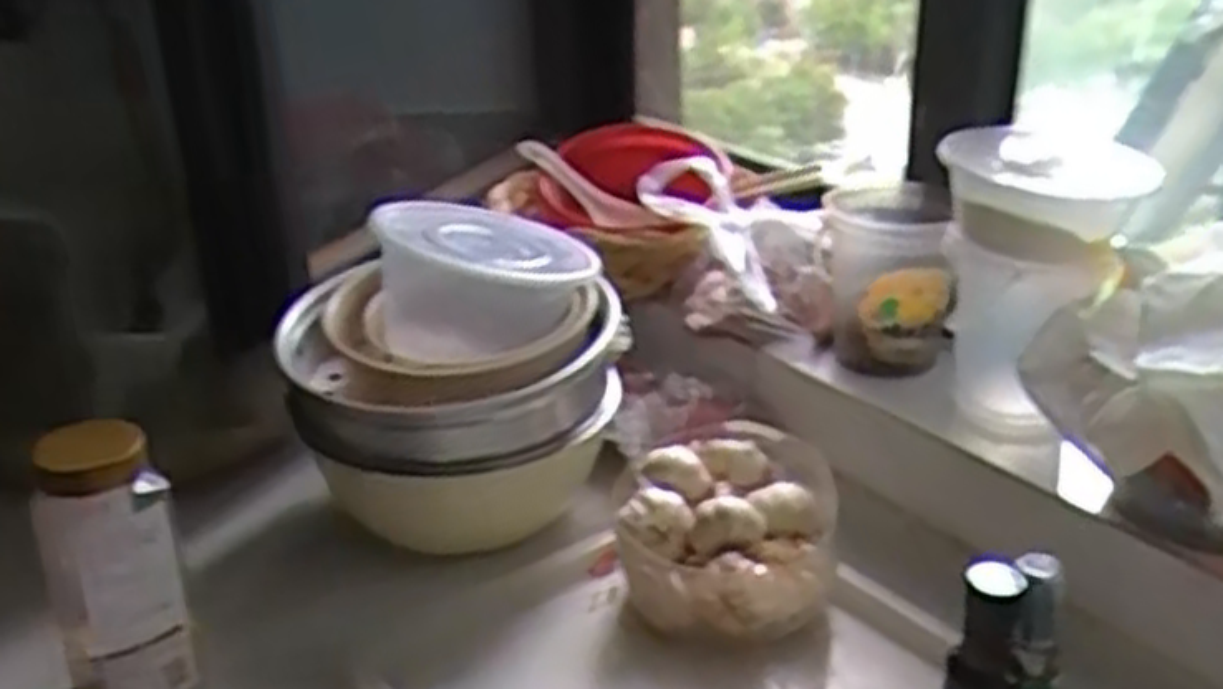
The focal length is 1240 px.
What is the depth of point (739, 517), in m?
0.861
